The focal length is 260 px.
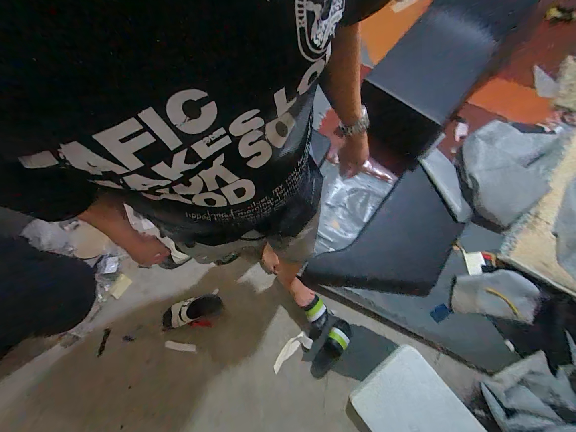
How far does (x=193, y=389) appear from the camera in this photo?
3.493ft

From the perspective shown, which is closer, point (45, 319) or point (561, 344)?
point (561, 344)

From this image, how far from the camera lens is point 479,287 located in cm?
114.9

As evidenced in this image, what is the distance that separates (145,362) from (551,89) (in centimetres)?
243.0

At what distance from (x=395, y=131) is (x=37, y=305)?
1.849 meters

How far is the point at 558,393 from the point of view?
0.973m

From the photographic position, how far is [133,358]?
1088 mm

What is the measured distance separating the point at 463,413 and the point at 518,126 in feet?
4.350

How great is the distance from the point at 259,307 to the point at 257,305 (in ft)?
0.047

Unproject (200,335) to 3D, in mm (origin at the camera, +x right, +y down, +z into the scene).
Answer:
(-381, 522, 1125)

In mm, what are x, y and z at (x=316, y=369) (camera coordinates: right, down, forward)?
(125, 663, 1097)

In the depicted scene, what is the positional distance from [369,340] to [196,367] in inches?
29.73

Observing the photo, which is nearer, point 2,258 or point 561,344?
point 561,344

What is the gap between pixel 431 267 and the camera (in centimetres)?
119.8

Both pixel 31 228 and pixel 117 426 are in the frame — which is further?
pixel 31 228

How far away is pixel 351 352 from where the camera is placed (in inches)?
42.88

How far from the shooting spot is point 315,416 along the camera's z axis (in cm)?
103.8

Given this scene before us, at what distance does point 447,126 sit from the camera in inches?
56.98

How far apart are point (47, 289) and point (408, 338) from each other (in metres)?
1.666

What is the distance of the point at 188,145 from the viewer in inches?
9.13

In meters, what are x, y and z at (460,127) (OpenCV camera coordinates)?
(0.900, -0.461, 1.334)
